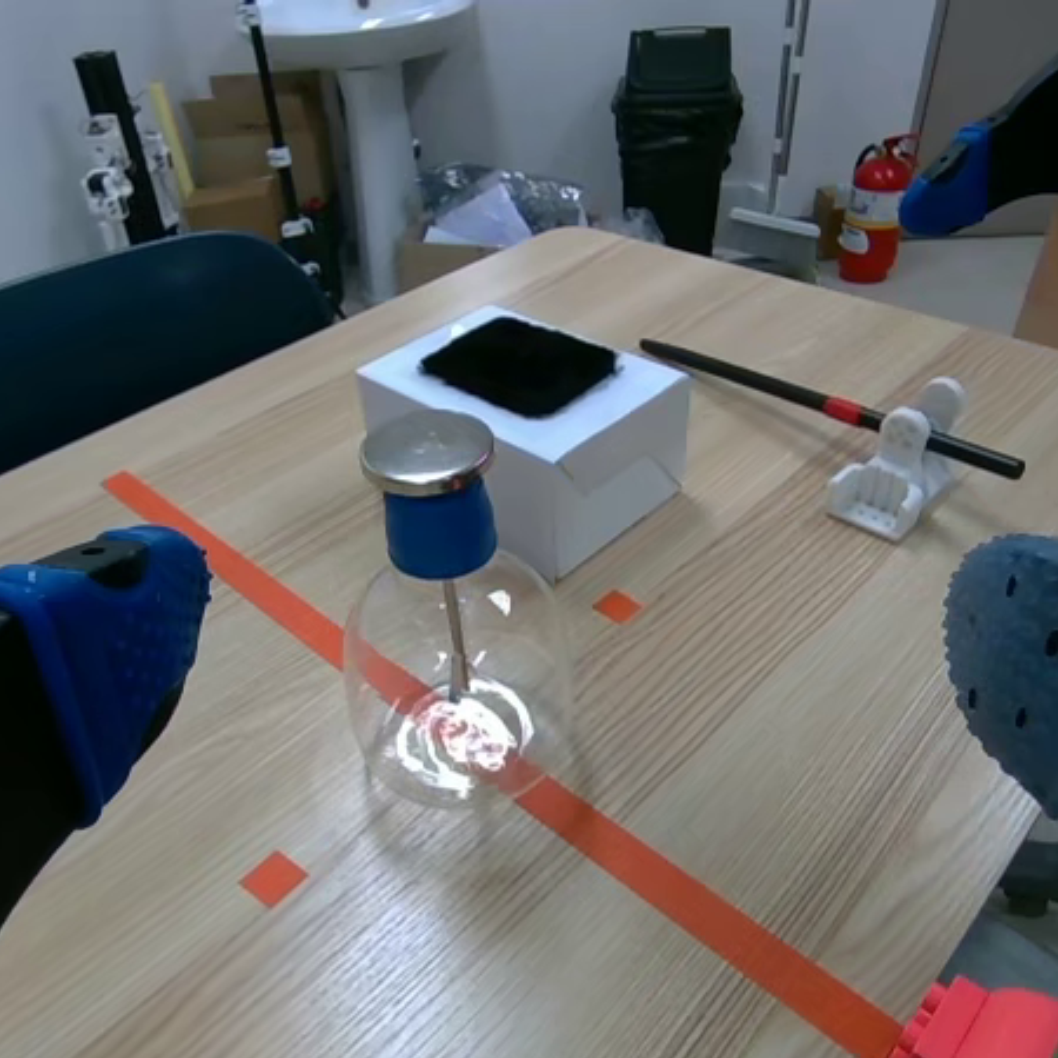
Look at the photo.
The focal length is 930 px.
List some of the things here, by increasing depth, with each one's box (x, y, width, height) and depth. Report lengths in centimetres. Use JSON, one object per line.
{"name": "glass jar", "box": [343, 411, 228, 395], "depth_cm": 34.4}
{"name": "white box", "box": [357, 306, 334, 275], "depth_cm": 46.4}
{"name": "white plastic holder", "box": [828, 379, 138, 162], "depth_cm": 51.9}
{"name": "black stick", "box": [640, 339, 385, 141], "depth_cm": 56.7}
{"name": "black stick", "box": [75, 52, 92, 193], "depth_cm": 169.0}
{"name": "white plastic holder", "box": [80, 167, 54, 85], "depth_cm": 174.4}
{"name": "white plastic holder", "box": [82, 113, 47, 59], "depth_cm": 175.3}
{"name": "white plastic holder", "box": [141, 129, 40, 101], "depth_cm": 199.2}
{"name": "white pedestal sink", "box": [259, 0, 216, 301], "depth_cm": 214.4}
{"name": "black trash bin", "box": [611, 28, 132, 226], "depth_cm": 224.8}
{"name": "cardboard box", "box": [183, 176, 101, 66], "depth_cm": 233.1}
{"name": "cardboard box", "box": [397, 223, 101, 71], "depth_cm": 236.7}
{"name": "cardboard box", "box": [183, 99, 153, 103], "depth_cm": 241.7}
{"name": "red fire extinguisher", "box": [839, 134, 78, 148], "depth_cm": 251.7}
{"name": "cardboard box", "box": [813, 186, 33, 75], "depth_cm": 258.7}

